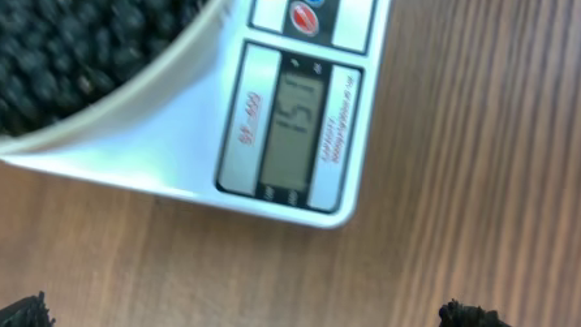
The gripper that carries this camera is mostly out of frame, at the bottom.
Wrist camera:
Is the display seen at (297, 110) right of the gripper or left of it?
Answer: Right
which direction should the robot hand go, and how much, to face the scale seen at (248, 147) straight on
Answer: Left by 0.1 inches, then up by 0.1 inches
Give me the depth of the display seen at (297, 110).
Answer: 7.3 inches
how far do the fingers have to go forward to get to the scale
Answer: 3.9 inches
